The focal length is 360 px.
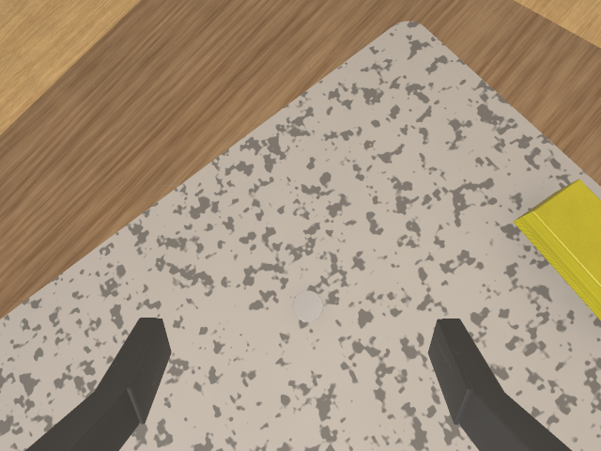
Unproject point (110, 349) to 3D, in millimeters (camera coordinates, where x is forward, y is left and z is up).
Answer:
(240, 127, -83)

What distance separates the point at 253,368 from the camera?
0.744ft

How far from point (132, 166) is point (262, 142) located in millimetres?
100

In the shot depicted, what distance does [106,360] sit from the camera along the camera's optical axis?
239 mm

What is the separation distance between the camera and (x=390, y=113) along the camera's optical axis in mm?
255

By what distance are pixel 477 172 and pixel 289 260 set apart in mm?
138

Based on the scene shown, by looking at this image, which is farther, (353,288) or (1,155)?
(1,155)

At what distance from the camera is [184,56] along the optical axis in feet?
0.95

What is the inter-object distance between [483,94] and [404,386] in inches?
7.94

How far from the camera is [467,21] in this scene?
0.873ft

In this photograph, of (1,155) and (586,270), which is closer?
(586,270)

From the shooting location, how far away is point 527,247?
0.22m

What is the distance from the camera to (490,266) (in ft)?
0.73

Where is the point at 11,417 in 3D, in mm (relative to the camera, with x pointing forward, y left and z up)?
(238, 191, -127)

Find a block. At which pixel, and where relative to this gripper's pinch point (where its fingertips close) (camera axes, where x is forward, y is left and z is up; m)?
(570,239), offset (0.076, -0.149, 0.030)

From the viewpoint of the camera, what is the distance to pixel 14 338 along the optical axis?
0.25 meters

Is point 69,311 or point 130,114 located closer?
point 69,311

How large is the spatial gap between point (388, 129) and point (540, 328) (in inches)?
6.18
